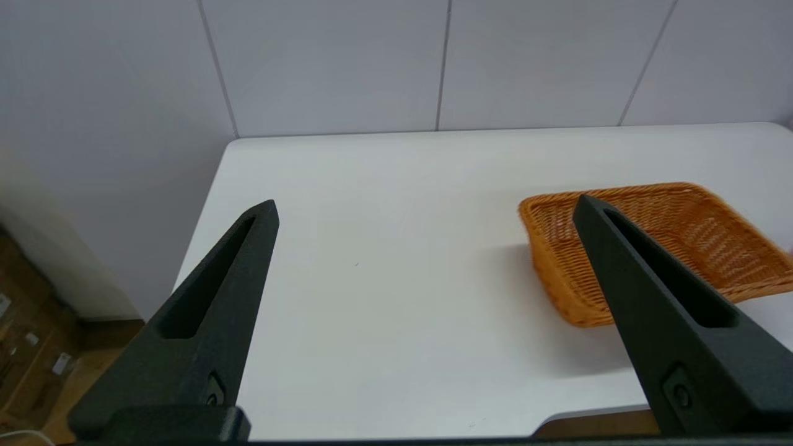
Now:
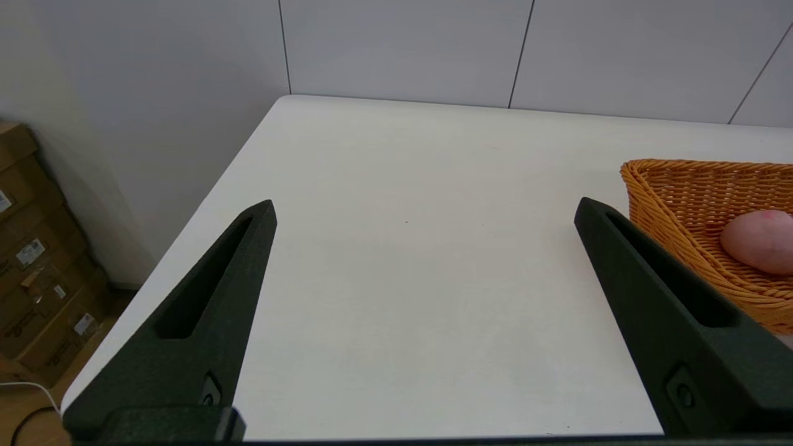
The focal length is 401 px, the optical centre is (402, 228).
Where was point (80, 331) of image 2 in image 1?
[59, 371]
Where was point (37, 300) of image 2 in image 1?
[12, 351]
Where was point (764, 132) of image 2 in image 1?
[647, 131]
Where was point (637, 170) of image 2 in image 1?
[530, 208]
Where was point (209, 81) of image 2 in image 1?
[156, 134]
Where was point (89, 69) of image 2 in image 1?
[32, 134]
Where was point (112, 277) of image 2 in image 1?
[80, 314]
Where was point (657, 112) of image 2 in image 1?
[562, 122]
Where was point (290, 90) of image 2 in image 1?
[237, 134]
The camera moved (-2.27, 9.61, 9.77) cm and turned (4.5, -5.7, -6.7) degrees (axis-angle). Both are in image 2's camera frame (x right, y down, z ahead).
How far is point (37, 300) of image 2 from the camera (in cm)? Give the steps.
In image 1: (12, 351)
Lens distortion: small
Without the rotation = (12, 351) rotated by (-4.5, 5.7, 6.7) degrees = (64, 332)
Disparity in y = 332 - 300 = 32 px
Pixels from centre = 332 - 228 = 104 px
Depth = (focal length · move down - pixels from centre · move ahead) / disparity = (401 · 9.61 - 104 · 9.77) / 32 = (3853.61 - 1016.08) / 32 = 2837.53 / 32 = 88.7 cm
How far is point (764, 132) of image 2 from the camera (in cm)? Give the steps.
In image 1: (647, 131)
Lens distortion: small
Without the rotation = (647, 131) rotated by (-4.5, 5.7, 6.7) degrees = (710, 191)
Disparity in y = 191 - 132 = 59 px
Pixels from centre = 191 - 228 = -37 px
Depth = (focal length · move down - pixels from centre · move ahead) / disparity = (401 · 9.61 - (-37) · 9.77) / 59 = (3853.61 - (-361.49)) / 59 = 4215.1 / 59 = 71.4 cm
